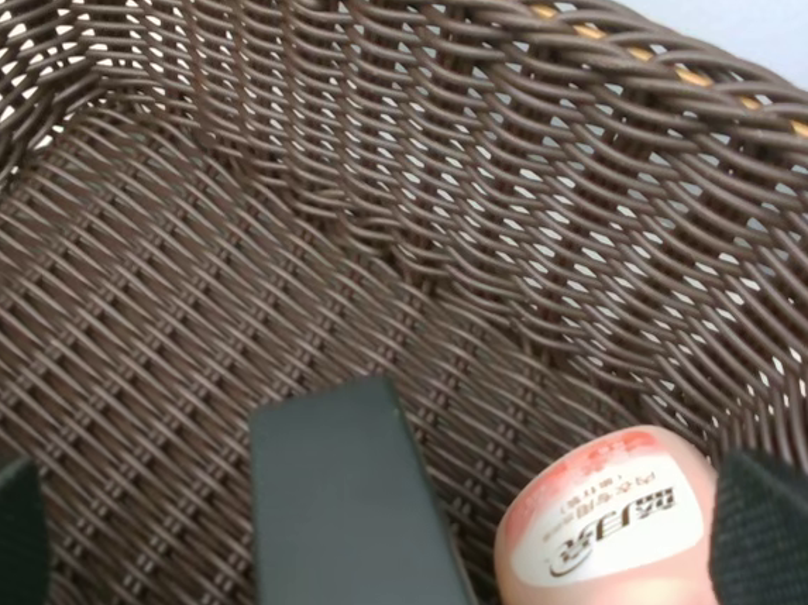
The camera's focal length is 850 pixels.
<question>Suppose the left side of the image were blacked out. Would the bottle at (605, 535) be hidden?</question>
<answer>no</answer>
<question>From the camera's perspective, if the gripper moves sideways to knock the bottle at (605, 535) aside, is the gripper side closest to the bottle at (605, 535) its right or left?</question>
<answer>right</answer>
